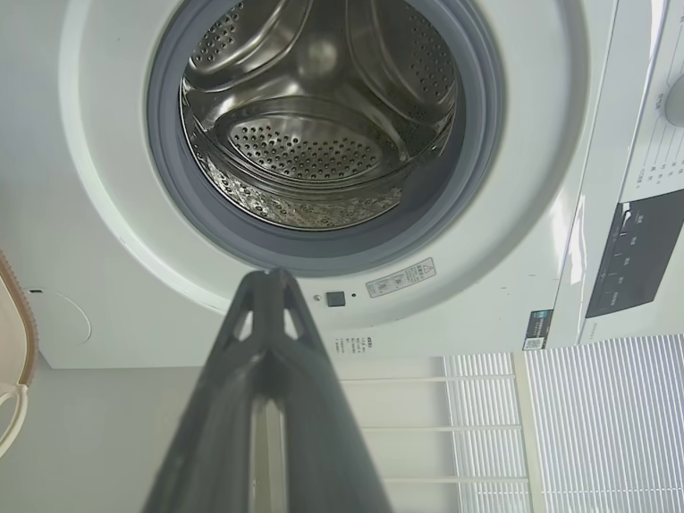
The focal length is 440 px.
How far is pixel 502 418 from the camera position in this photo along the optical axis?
73.73 inches

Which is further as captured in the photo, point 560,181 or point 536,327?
point 536,327

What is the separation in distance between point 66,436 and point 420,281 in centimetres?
65.1

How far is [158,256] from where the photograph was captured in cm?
51.9

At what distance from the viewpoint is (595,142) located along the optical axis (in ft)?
1.447

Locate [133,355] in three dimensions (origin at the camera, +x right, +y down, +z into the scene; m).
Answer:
(-0.304, 0.146, 0.606)

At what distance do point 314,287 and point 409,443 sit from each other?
1.514 meters

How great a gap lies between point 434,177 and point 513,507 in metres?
1.773

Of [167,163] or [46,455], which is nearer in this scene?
[167,163]

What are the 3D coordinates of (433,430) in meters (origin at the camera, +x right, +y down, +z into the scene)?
(0.359, 0.703, 1.841)

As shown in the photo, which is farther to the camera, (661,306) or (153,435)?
(153,435)

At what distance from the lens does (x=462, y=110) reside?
433 millimetres

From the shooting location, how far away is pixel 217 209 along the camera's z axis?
506 millimetres

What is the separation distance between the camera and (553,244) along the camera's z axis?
0.500m

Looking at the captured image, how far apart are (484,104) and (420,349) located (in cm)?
30.7

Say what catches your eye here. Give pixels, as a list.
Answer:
- drum (322, 126)

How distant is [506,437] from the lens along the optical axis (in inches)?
72.59

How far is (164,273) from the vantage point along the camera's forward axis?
524mm
